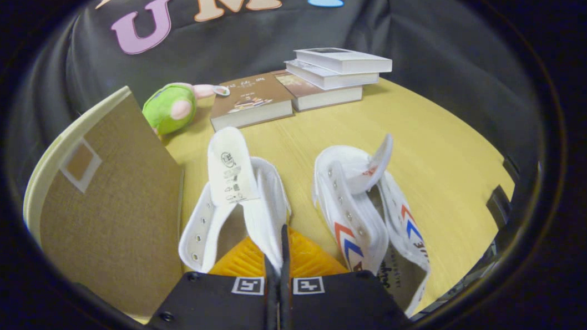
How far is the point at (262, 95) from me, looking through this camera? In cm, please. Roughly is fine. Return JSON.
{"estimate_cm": 35}
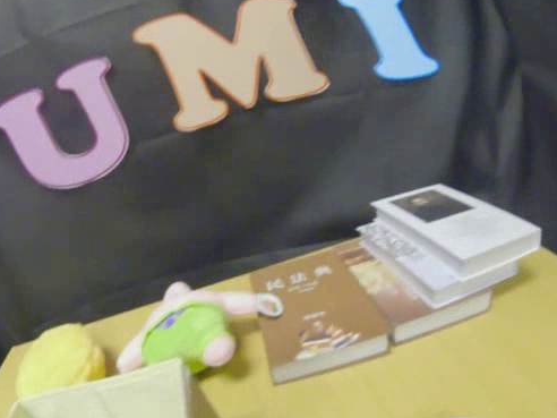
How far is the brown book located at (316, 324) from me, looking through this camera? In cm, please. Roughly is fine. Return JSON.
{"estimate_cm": 46}
